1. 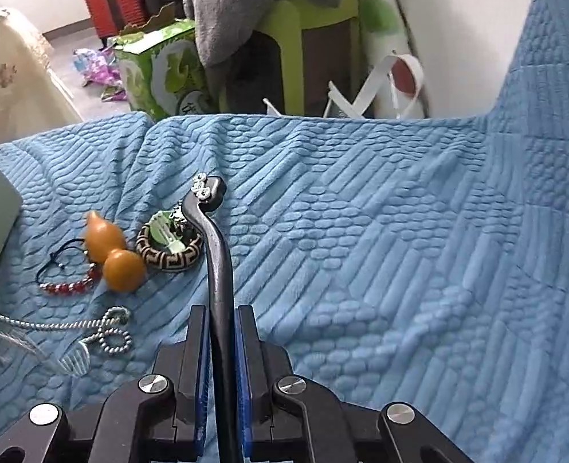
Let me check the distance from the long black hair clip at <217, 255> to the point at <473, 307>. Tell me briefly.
Somewhere around 19.0cm.

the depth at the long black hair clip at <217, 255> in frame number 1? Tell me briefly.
13.3cm, roughly.

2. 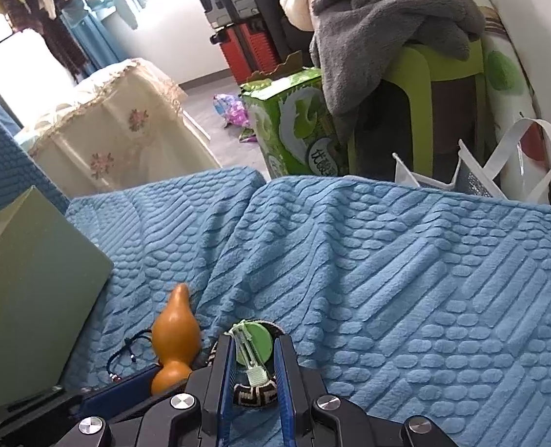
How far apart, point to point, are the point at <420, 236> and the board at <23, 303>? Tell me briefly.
That's roughly 28.7cm.

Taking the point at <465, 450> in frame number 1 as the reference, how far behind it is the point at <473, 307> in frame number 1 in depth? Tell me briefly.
The point at <473, 307> in frame number 1 is 5.8cm farther back.

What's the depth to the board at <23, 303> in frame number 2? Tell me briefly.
15.8cm.

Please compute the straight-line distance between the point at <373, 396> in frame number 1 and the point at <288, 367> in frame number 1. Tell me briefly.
It comes to 12.8cm.

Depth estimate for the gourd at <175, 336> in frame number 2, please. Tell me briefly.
Roughly 14.9cm.

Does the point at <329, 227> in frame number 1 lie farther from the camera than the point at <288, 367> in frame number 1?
yes

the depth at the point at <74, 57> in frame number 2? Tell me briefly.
120.8cm.

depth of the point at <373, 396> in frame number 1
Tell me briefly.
It's 18.9cm away.

